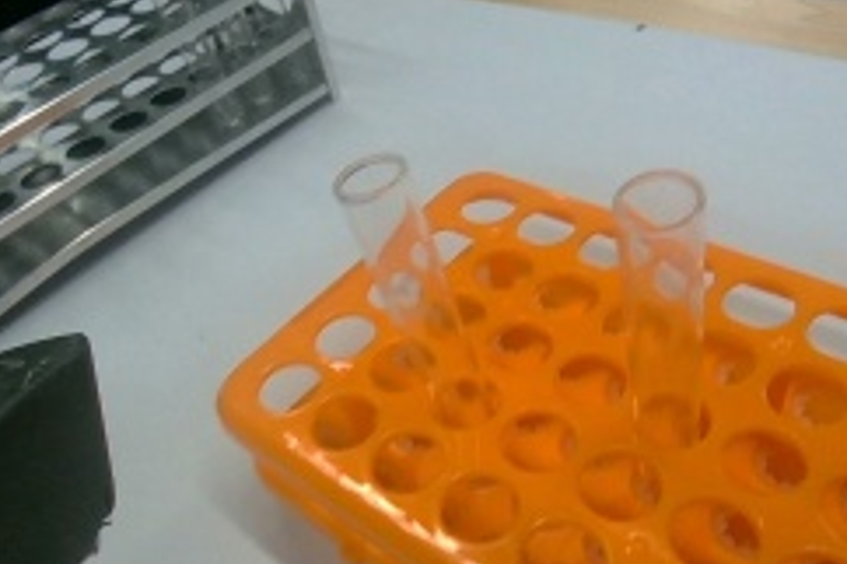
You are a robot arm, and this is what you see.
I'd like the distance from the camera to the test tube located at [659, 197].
13.3 centimetres

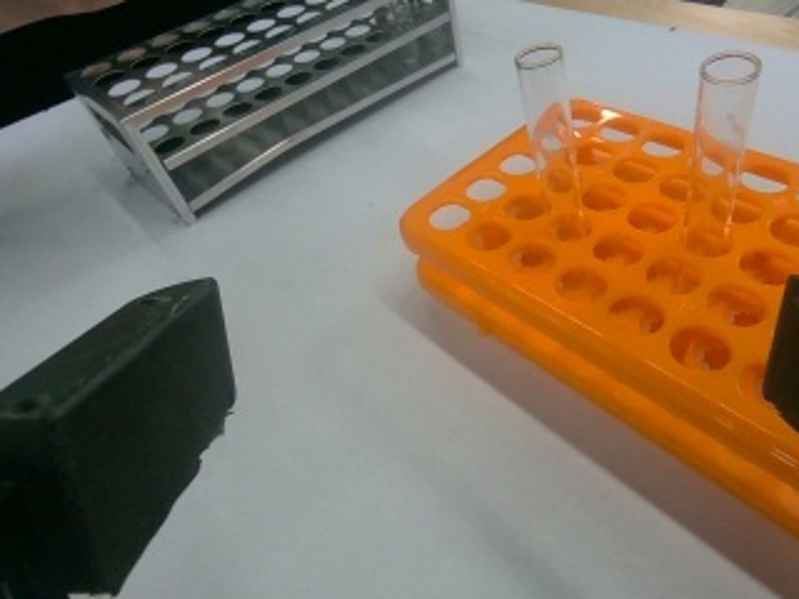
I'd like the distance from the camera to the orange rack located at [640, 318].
18.2 centimetres

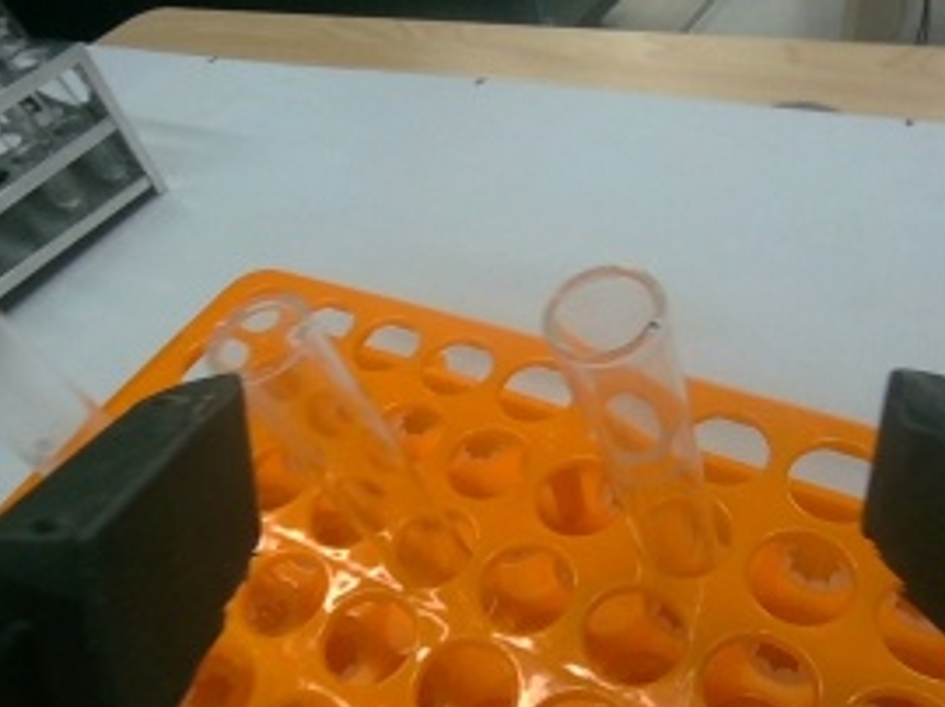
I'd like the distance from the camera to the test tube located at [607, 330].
9.6 centimetres

